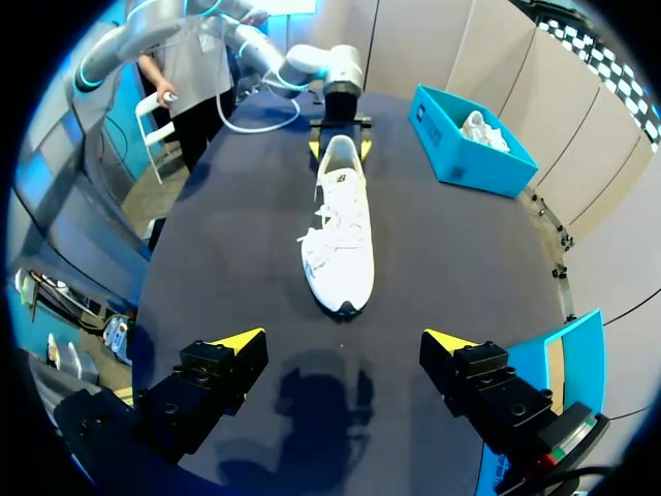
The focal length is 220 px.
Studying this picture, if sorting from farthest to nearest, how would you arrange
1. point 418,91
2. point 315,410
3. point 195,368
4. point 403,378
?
point 418,91 > point 403,378 > point 315,410 > point 195,368

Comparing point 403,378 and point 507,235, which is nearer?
point 403,378

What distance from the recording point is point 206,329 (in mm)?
280

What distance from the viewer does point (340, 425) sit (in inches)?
9.36

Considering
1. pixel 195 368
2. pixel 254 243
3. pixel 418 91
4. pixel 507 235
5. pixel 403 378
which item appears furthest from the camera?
pixel 418 91

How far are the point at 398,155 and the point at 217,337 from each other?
22.42 inches

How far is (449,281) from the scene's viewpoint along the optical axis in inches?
14.19

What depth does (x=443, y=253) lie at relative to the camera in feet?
1.271

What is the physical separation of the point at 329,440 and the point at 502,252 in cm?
50.1

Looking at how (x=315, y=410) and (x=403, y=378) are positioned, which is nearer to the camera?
(x=315, y=410)

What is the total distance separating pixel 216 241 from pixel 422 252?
385 mm

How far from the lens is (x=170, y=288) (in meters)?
0.300

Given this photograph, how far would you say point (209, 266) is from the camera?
331 mm

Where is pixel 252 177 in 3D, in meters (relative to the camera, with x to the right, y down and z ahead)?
(-0.209, -0.173, 0.438)

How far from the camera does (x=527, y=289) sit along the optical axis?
36.7cm

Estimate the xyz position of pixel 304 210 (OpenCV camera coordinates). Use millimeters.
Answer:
(-79, -83, 404)

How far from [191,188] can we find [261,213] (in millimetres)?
228

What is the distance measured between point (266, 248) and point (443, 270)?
0.318 metres

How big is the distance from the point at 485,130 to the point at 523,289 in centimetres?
48.3

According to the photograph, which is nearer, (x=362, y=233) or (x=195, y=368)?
(x=195, y=368)

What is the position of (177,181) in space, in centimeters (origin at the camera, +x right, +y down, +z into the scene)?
(-152.5, -65.9, 145.5)

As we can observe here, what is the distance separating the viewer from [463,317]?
0.329 m

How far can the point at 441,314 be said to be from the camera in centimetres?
33.0
